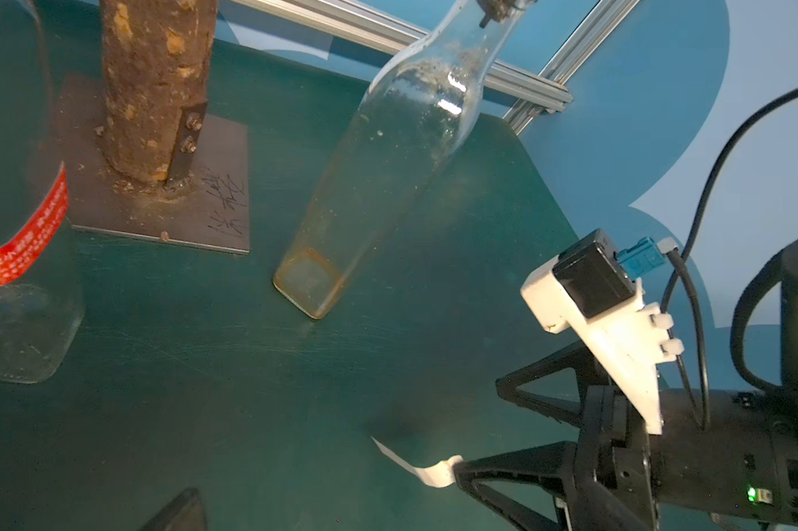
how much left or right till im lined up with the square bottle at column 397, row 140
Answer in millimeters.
right by 5 millimeters

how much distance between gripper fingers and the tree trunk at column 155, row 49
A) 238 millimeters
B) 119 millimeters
A)

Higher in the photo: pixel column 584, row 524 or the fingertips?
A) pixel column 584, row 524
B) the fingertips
B)

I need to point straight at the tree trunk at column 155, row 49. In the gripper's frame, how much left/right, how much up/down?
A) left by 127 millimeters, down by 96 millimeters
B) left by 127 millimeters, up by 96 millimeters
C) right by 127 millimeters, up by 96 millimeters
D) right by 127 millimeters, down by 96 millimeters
B)

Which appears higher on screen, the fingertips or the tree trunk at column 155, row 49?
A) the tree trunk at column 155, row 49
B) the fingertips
A)

